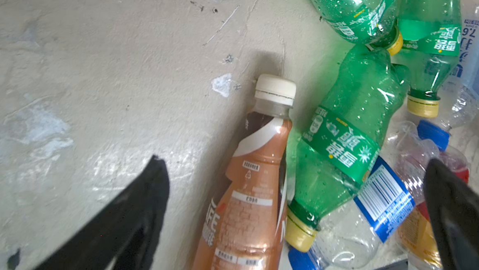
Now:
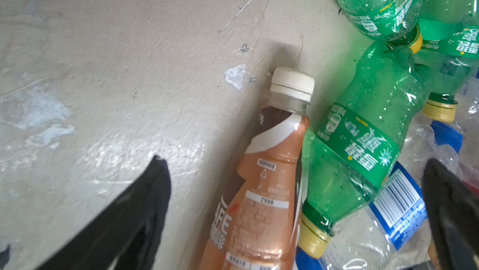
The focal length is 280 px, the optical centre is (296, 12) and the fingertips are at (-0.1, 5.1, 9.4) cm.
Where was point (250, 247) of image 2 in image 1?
[237, 242]
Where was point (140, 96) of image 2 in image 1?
[133, 109]
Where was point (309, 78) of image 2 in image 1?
[290, 84]
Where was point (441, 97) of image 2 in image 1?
[424, 95]
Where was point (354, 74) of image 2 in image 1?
[337, 77]
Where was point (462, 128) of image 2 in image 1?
[447, 125]
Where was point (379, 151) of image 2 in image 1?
[358, 148]
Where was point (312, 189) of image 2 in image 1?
[299, 188]
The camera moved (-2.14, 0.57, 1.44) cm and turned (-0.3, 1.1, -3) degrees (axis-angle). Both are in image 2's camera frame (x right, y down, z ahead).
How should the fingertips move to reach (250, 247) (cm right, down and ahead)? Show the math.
Match in image 1: (237, 242)
Lens distortion: small
With the camera's turn undone = (237, 242) rotated by (0.3, -1.1, 3) degrees = (220, 237)
Parallax in x = 220 - 250 = -30 px
Pixels from centre = 220 - 296 = -76 px
Depth = (focal length × move right - pixels from centre × move ahead) / parallax = (280 × (-2.14) - (-76) × 1.44) / (-30) = (-599.2 - (-109.44)) / (-30) = -489.76 / (-30) = 16.3 cm
Right of the camera ≈ -2.7 cm
Down from the camera ≈ 12.8 cm
Offset = (right, down, depth) - fingertips = (-2.7, 12.8, 16.3) - (-0.1, 5.1, 9.4) = (-2.6, 7.7, 6.9) cm
If I closed now, would that point be between the fingertips? no
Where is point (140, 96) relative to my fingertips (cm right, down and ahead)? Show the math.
Match in image 1: (133, 109)
Lens distortion: small
With the camera's turn undone = (133, 109) rotated by (0.3, -1.1, 3) degrees = (121, 100)
Parallax in x = 121 - 140 = -19 px
Pixels from centre = 121 - 296 = -175 px
Depth = (focal length × move right - pixels from centre × move ahead) / parallax = (280 × (-2.14) - (-175) × 1.44) / (-19) = (-599.2 - (-252)) / (-19) = -347.2 / (-19) = 18.3 cm
Right of the camera ≈ -10.2 cm
Down from the camera ≈ 5.2 cm
Offset = (right, down, depth) - fingertips = (-10.2, 5.2, 18.3) - (-0.1, 5.1, 9.4) = (-10.1, 0.1, 8.9) cm
If I closed now, would that point be between the fingertips? no
